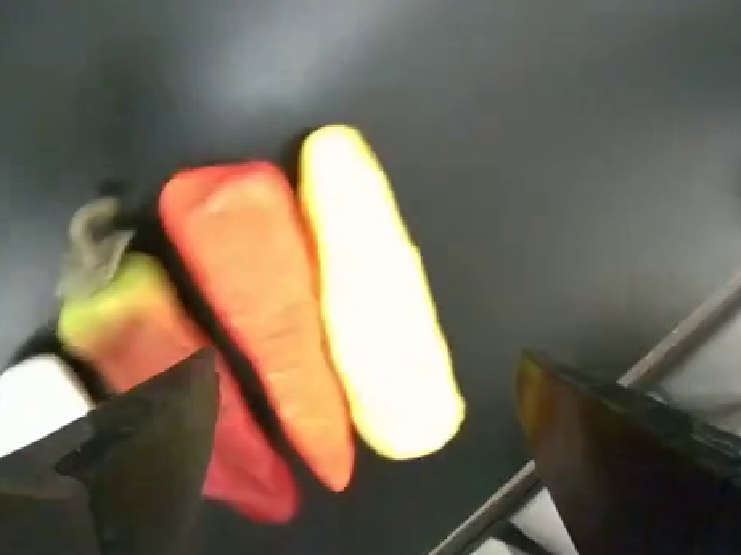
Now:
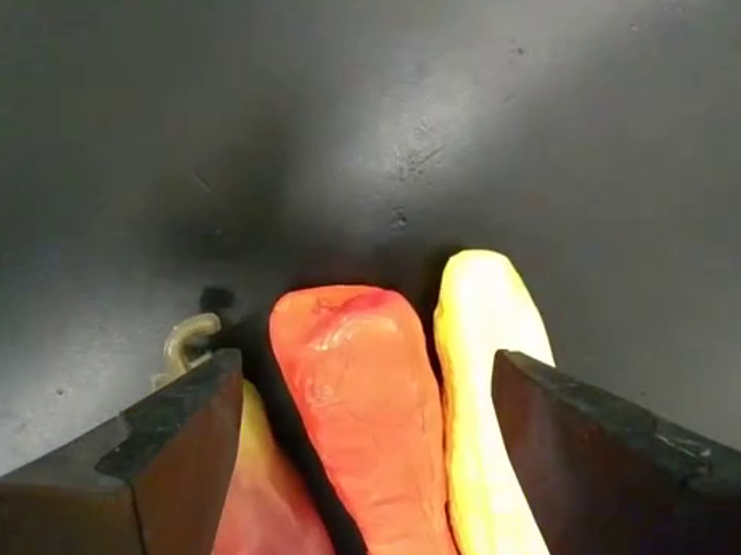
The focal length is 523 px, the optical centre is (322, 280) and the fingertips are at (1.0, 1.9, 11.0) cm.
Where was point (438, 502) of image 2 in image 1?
[315, 334]
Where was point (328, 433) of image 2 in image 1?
[218, 278]
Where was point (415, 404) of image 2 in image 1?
[285, 251]
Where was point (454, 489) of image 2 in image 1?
[325, 323]
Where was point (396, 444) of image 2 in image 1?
[273, 284]
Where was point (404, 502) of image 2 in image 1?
[287, 334]
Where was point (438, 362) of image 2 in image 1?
[302, 219]
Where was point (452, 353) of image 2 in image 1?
[312, 211]
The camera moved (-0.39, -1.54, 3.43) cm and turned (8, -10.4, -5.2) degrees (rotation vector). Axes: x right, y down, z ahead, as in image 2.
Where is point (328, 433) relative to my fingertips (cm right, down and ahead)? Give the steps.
Same point in image 1: (218, 278)
Lens distortion: small
Without the rotation = (218, 278) rotated by (-8, 10.4, 5.2) degrees = (311, 346)
Parallax in y = 346 - 433 = -87 px
Pixels from centre = 346 - 280 = 66 px
Depth = (focal length * move down - pixels from centre * move ahead) / parallax = (523 * (-1.54) - 66 * 3.43) / (-87) = (-805.42 - 226.38) / (-87) = -1031.8 / (-87) = 11.9 cm
Right of the camera = (x - centre x) * depth / focal length = (328 - 322) * 11.9 / 523 = 0.1 cm
Down from the camera = (y - centre y) * depth / focal length = (433 - 280) * 11.9 / 523 = 3.5 cm
Offset = (right, down, depth) - fingertips = (0.1, 3.5, 11.9) - (1.0, 1.9, 11.0) = (-0.9, 1.6, 0.9) cm
Would closing now pinch that exact spot? maybe
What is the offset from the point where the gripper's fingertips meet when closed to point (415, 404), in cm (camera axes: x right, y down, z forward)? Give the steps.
Same point in image 1: (285, 251)
Lens distortion: small
Without the rotation = (285, 251) rotated by (-8, 10.4, 5.2) degrees = (380, 325)
Parallax in y = 325 - 404 = -79 px
Pixels from centre = 325 - 280 = 45 px
Depth = (focal length * move down - pixels from centre * move ahead) / parallax = (523 * (-1.54) - 45 * 3.43) / (-79) = (-805.42 - 154.35) / (-79) = -959.77 / (-79) = 12.1 cm
Right of the camera = (x - centre x) * depth / focal length = (415 - 322) * 12.1 / 523 = 2.2 cm
Down from the camera = (y - centre y) * depth / focal length = (404 - 280) * 12.1 / 523 = 2.9 cm
Offset = (right, down, depth) - fingertips = (2.2, 2.9, 12.1) - (1.0, 1.9, 11.0) = (1.2, 1.0, 1.1) cm
Would closing now pinch that exact spot? maybe
